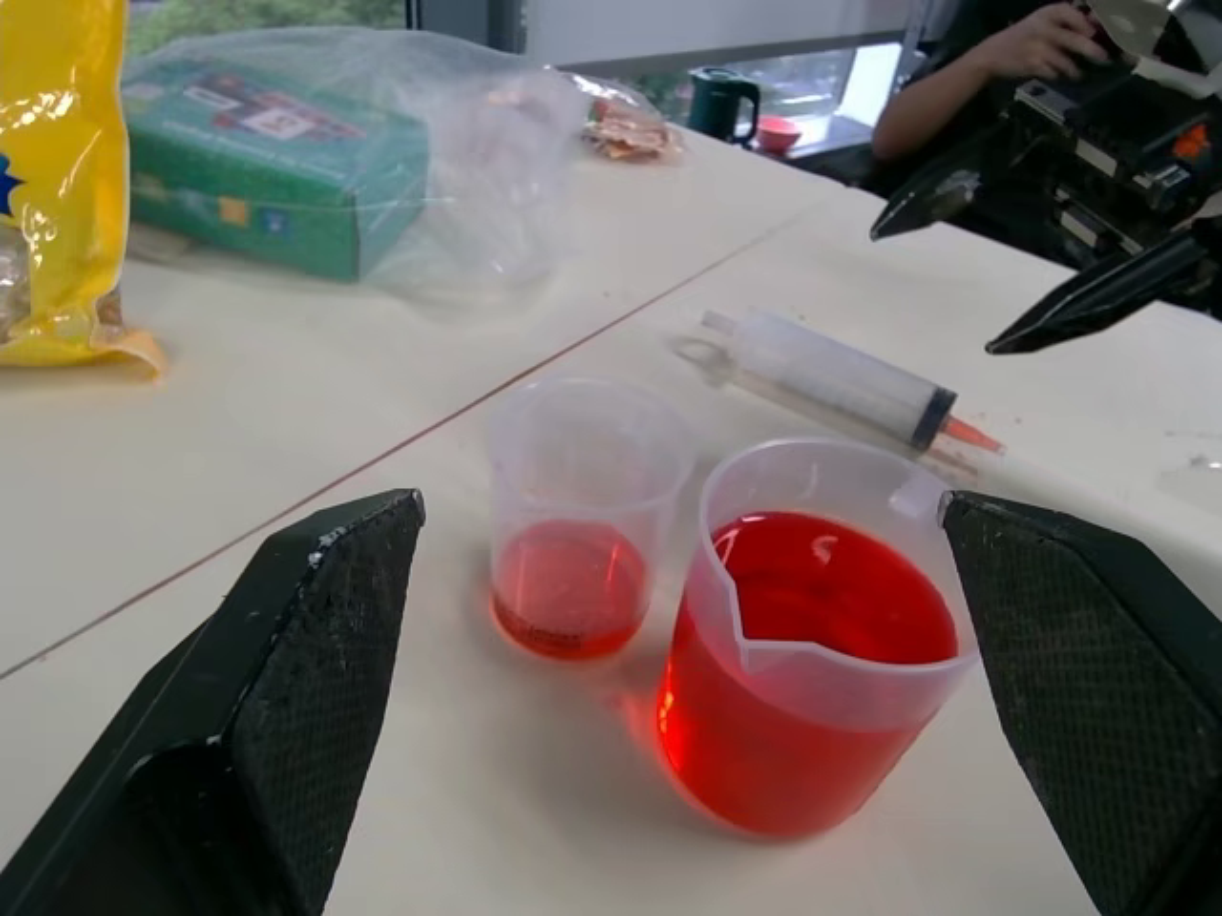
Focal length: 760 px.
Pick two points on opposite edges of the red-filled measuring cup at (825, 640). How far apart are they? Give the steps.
Actual size ≈ 12.8 cm
Opposite edges: (784, 837), (867, 447)
Size in pixels = √((867 - 784)² + (837 - 447)²) = 399 px
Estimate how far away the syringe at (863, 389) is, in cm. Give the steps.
Actual size ≈ 19.5 cm
Opposite edges: (703, 319), (1002, 450)
Size in pixels = √((1002 - 703)² + (450 - 319)²) = 326 px
Depth = focal length · actual size / size in pixels = 760 · 19.5 / 326 = 45.5 cm
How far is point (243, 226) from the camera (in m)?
0.45
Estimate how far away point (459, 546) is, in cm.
31.9
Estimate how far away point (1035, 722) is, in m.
0.08
